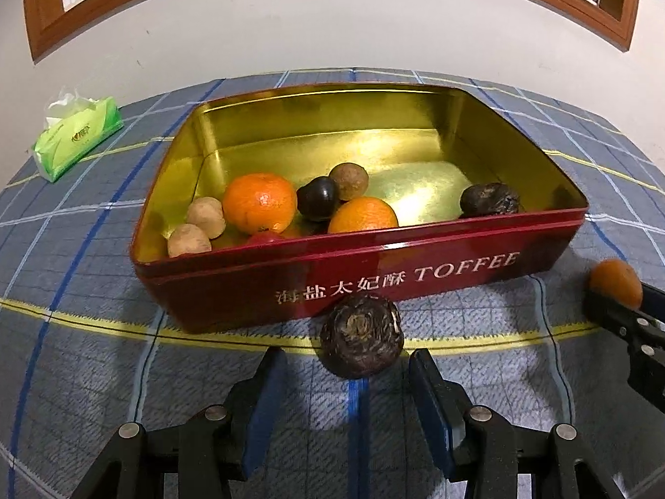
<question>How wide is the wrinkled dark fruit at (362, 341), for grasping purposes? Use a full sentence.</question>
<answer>To fit around the wrinkled dark fruit at (362, 341), the fingers should spread 0.033 m.</answer>
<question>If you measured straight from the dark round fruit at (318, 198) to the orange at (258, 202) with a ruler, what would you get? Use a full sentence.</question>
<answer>The 3D distance between the dark round fruit at (318, 198) and the orange at (258, 202) comes to 0.034 m.</answer>
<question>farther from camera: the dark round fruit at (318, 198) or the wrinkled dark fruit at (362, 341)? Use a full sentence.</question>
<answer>In this photo, of the dark round fruit at (318, 198) and the wrinkled dark fruit at (362, 341), the more distant one is the dark round fruit.</answer>
